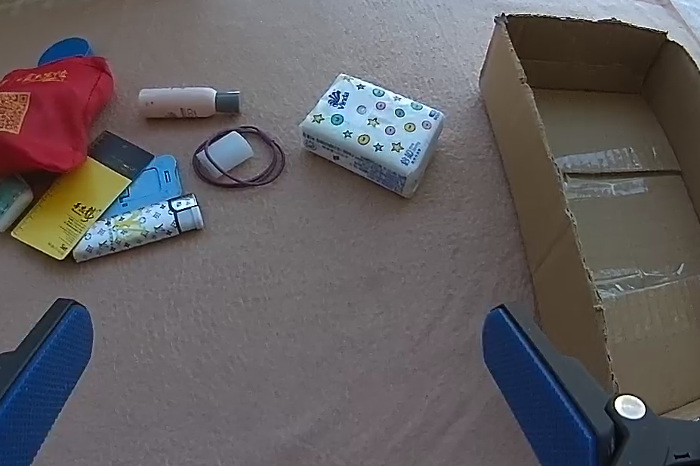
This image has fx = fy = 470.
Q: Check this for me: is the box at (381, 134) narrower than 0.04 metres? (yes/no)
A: no
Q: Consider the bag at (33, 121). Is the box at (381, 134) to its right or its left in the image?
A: right
